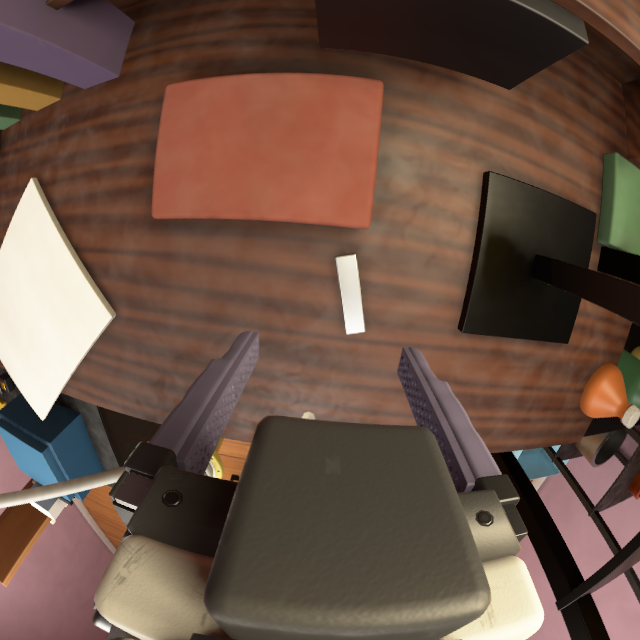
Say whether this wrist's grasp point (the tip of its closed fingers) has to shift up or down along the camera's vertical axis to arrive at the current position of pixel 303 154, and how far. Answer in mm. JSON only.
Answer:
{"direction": "up", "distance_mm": 165}

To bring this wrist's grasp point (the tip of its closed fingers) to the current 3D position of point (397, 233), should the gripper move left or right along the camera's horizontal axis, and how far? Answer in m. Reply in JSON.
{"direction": "right", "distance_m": 0.073}

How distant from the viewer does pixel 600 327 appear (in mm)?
307

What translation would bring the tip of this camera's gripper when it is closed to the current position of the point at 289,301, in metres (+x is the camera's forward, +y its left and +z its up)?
(0.148, 0.038, 0.039)

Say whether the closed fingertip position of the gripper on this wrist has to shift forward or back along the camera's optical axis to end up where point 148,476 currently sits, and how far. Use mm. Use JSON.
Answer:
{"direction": "back", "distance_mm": 107}

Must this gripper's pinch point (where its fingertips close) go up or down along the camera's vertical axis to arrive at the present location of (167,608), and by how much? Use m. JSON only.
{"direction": "down", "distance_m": 0.026}

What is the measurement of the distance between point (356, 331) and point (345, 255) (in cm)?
8.2

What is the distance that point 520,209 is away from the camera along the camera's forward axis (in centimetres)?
25.4

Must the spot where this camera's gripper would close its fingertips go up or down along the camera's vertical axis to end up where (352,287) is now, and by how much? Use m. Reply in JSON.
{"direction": "up", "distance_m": 0.052}

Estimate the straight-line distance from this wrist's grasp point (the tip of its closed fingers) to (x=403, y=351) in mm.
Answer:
42

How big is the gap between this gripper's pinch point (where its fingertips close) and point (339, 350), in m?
0.166

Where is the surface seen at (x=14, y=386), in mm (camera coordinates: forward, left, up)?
(782, 1337, -291)

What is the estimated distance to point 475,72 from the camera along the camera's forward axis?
160mm

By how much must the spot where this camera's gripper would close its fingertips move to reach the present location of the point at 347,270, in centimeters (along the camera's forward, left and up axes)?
(12.7, -2.2, 6.9)

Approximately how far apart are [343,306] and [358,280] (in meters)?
0.031

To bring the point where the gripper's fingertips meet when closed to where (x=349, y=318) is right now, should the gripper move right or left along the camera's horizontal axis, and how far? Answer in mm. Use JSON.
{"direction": "right", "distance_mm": 25}

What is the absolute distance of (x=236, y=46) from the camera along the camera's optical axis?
0.220 m

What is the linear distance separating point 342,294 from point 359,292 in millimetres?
18

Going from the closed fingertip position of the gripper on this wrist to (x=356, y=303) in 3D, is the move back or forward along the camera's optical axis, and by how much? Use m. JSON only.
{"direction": "forward", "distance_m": 0.138}

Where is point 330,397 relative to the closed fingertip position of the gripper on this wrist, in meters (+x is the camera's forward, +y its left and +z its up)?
(0.186, -0.007, -0.075)
